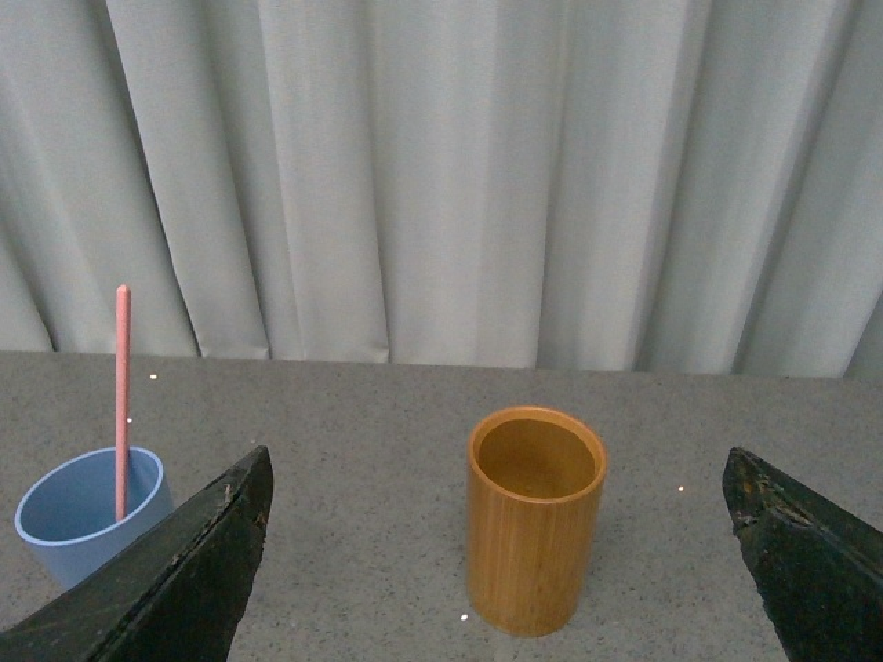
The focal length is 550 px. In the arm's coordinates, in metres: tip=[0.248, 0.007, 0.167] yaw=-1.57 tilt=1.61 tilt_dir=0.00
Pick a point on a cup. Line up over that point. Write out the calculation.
Cup: at (87, 515)
Spot straight below the gripper: below the picture
Gap right in the picture ≈ -0.246 m
Gap up in the picture ≈ 0.182 m
Picture right, in the arm's axes = (cos(yaw), sin(yaw)) = (cos(-1.57), sin(-1.57)) = (0.001, -1.000)
Picture up, in the arm's axes = (-sin(yaw), cos(yaw)) = (1.000, 0.001)
Move = gap right × picture right + gap up × picture up = -0.246 × (0.001, -1.000) + 0.182 × (1.000, 0.001) = (0.182, 0.246) m
Goal = tip + move = (0.248, 0.007) + (0.182, 0.246) = (0.430, 0.253) m
Distance to move = √(0.182² + 0.246²) = 0.306 m
Lined up to begin with (within 0.02 m)? 0.306 ≥ 0.02, so no
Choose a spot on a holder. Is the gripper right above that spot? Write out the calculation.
Holder: at (537, 539)
Spot straight below the gripper: below the picture
Gap right in the picture ≈ 0.041 m
Gap up in the picture ≈ 0.146 m
Picture right, in the arm's axes = (cos(yaw), sin(yaw)) = (cos(-1.57), sin(-1.57)) = (0.001, -1.000)
Picture up, in the arm's axes = (-sin(yaw), cos(yaw)) = (1.000, 0.001)
Move = gap right × picture right + gap up × picture up = 0.041 × (0.001, -1.000) + 0.146 × (1.000, 0.001) = (0.146, -0.041) m
Goal = tip + move = (0.248, 0.007) + (0.146, -0.041) = (0.394, -0.034) m
Distance to move = √(0.146² + (-0.041)²) = 0.152 m
Lined up (within 0.02 m)? 0.152 ≥ 0.02, so no
